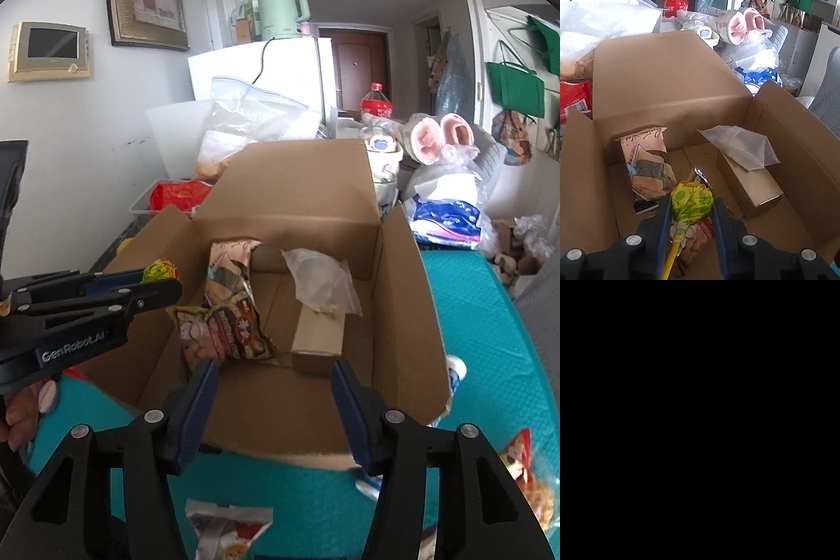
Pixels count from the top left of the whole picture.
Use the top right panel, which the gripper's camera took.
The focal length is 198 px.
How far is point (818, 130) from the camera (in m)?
0.197
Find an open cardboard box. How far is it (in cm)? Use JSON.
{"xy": [813, 159], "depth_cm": 20.2}
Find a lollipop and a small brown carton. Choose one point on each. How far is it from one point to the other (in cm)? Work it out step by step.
Lollipop: at (692, 199), depth ≈ 10.8 cm
Small brown carton: at (751, 188), depth ≈ 21.9 cm
Gap in the image plane ≈ 7.3 cm
Depth gap = 21.9 − 10.8 = 11.1 cm
Distance = √(gap in the image plane² + depth gap²) = √(7.3² + 11.1²) = 13.3 cm
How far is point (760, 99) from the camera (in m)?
0.273
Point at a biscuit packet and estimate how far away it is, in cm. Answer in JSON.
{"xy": [647, 169], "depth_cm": 23.4}
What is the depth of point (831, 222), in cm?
17.9
